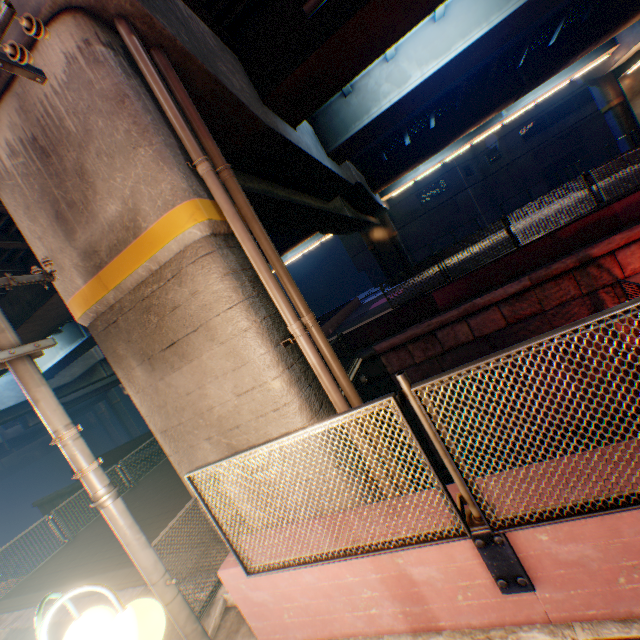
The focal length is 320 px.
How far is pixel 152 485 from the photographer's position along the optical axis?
11.5 metres

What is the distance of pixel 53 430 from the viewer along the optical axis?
3.35 meters

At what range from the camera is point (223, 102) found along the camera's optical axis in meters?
6.16

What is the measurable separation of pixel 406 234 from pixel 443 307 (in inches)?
1295

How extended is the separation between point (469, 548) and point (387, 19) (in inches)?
390

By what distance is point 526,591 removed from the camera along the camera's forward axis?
8.09ft

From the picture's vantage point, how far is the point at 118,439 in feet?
254

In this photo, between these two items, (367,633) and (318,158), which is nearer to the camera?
(367,633)

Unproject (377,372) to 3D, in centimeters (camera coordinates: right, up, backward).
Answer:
(245, -224, -1366)

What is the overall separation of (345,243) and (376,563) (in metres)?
44.7

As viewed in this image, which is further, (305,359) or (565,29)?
(565,29)

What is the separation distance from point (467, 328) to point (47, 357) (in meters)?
25.2

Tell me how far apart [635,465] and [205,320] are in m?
4.64

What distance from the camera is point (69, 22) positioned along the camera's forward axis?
4.14m

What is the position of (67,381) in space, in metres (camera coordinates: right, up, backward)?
(-19.86, -4.84, -25.17)

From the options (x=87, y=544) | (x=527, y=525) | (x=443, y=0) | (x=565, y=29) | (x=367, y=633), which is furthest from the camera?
(x=565, y=29)

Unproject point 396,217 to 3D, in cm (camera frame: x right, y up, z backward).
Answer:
(1018, 1363, -4256)

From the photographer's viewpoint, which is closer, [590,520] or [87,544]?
[590,520]

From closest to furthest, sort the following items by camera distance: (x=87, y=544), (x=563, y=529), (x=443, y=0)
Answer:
(x=563, y=529), (x=443, y=0), (x=87, y=544)

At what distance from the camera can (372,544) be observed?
102 inches

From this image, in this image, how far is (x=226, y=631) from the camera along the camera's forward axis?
400cm

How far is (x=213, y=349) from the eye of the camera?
471cm

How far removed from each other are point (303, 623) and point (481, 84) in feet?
83.7
